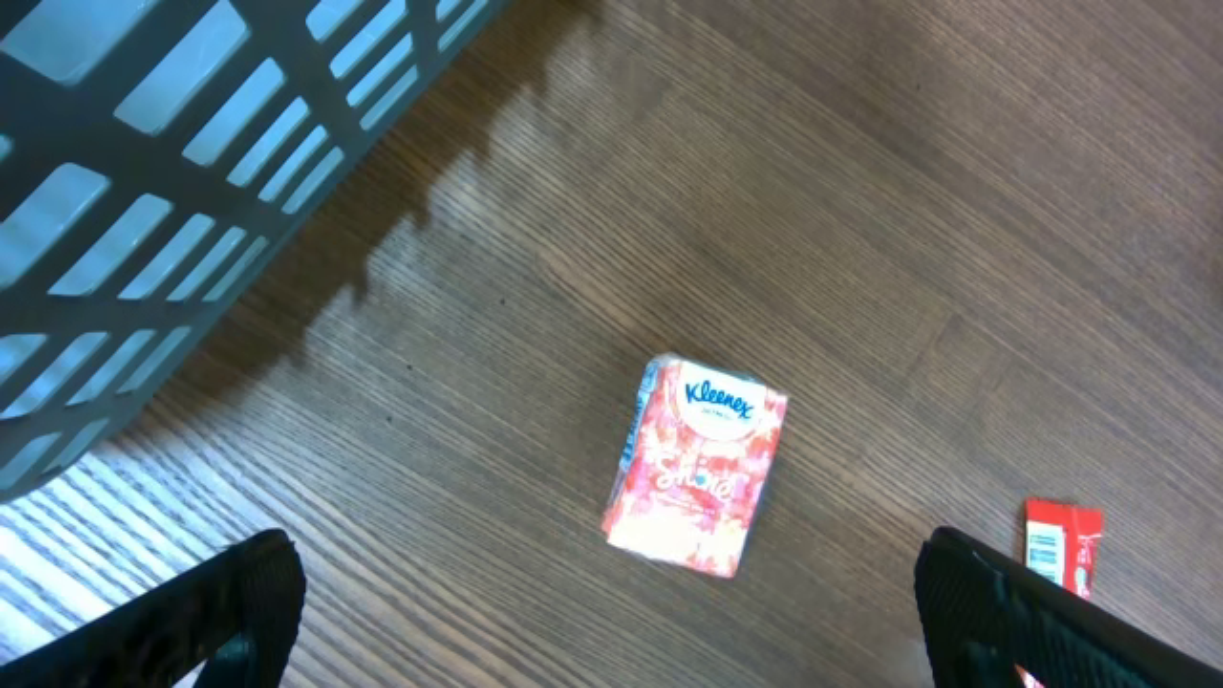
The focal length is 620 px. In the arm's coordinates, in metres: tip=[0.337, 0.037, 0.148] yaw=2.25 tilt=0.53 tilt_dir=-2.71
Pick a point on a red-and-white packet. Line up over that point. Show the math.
Red-and-white packet: at (1063, 536)
Spot straight below the gripper: (556, 448)
Error right in the image ≈ 0.236 m
Error up in the image ≈ -0.044 m
Image right, in the arm's axes = (cos(yaw), sin(yaw)) = (cos(2.25), sin(2.25)) = (-0.628, 0.778)
Image up, in the arm's axes = (-sin(yaw), cos(yaw)) = (-0.778, -0.628)
Move = error right × image right + error up × image up = 0.236 × (-0.628, 0.778) + (-0.044) × (-0.778, -0.628) = (-0.114, 0.211) m
Goal = tip + move = (0.337, 0.037) + (-0.114, 0.211) = (0.223, 0.248) m
Distance to move = √((-0.114)² + 0.211²) = 0.240 m
Lined up already (within 0.02 m)? 0.240 ≥ 0.02, so no
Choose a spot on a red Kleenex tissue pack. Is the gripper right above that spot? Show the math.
Red Kleenex tissue pack: at (711, 413)
Spot straight below the gripper: (556, 448)
Error right in the image ≈ 0.057 m
Error up in the image ≈ 0.015 m
Image right, in the arm's axes = (cos(yaw), sin(yaw)) = (cos(2.25), sin(2.25)) = (-0.628, 0.778)
Image up, in the arm's axes = (-sin(yaw), cos(yaw)) = (-0.778, -0.628)
Move = error right × image right + error up × image up = 0.057 × (-0.628, 0.778) + 0.015 × (-0.778, -0.628) = (-0.047, 0.035) m
Goal = tip + move = (0.337, 0.037) + (-0.047, 0.035) = (0.290, 0.072) m
Distance to move = √((-0.047)² + 0.035²) = 0.059 m
Lined up (within 0.02 m)? 0.059 ≥ 0.02, so no
